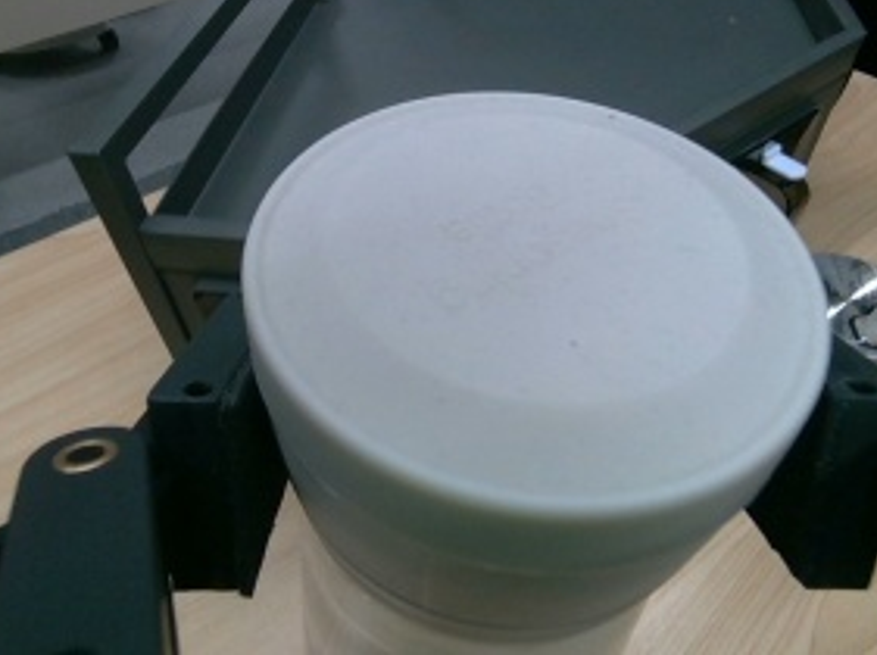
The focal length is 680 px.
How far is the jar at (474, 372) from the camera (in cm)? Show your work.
Real size ~ 5.4 cm
Endpoints: (257, 372), (825, 372)
Apparent size = 825 - 257 = 568 px
Depth = focal length * real size / apparent size = 680 * 5.4 / 568 = 6.5 cm
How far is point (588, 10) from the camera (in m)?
0.39
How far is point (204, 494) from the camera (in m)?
0.07
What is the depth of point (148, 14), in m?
1.97
